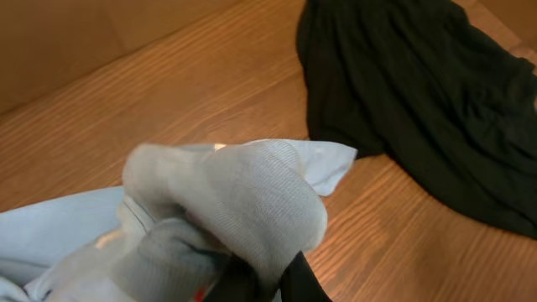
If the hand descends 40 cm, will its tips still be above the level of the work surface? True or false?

False

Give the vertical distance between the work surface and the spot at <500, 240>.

It's 0.0 cm up.

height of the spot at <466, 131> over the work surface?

Its height is 2.3 cm.

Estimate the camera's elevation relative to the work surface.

The camera is at 36.9 cm.

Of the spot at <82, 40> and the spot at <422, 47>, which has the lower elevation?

The spot at <422, 47> is lower.

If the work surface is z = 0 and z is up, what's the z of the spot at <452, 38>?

Its height is 2.2 cm.

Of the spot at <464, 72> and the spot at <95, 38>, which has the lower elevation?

It's the spot at <464, 72>.

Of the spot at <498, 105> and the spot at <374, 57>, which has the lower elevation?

It's the spot at <374, 57>.

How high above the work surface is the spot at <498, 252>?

Its height is 0.0 cm.

